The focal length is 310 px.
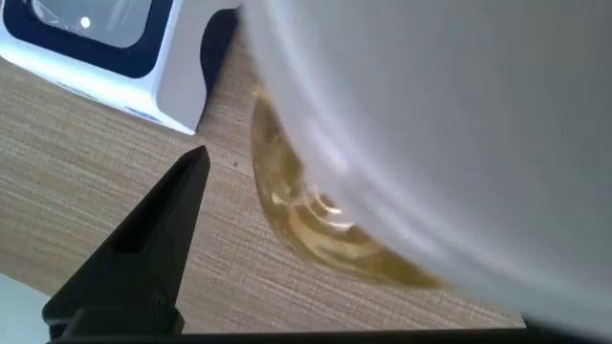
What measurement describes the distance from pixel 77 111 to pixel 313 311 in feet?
0.680

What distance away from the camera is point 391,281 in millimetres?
186

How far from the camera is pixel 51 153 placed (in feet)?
0.700

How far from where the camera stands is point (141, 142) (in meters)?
0.207

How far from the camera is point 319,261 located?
0.191m

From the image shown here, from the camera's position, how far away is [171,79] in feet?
0.492

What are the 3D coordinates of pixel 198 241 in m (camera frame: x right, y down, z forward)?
(-0.069, 0.045, 0.199)

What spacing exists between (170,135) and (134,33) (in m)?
0.072

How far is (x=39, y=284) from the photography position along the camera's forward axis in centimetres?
20.8

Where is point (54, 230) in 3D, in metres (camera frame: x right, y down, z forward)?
(-0.171, 0.041, 0.209)

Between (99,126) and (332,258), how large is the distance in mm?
179

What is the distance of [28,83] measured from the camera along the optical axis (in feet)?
0.717

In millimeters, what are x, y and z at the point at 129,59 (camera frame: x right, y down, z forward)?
(-83, -52, 145)

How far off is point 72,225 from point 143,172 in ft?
0.203

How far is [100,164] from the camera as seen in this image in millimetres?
209

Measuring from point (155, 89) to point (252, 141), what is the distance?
0.223 ft

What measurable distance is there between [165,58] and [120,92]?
33 millimetres

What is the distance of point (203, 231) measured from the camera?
0.199 meters
